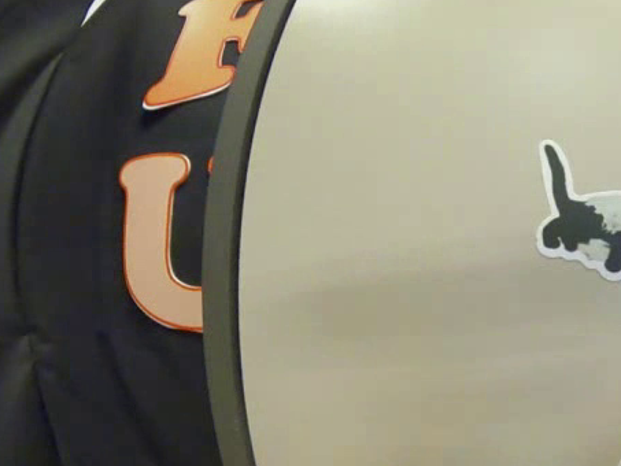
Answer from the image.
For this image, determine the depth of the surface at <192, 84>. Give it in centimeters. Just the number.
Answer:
74.3
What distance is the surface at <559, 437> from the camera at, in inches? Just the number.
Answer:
4.5
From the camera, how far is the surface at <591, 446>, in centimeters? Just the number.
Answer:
10.9
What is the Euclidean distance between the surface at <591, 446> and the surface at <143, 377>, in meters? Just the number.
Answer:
0.764
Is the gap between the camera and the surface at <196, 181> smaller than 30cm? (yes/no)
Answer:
no
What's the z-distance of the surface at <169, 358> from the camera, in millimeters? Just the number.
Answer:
709
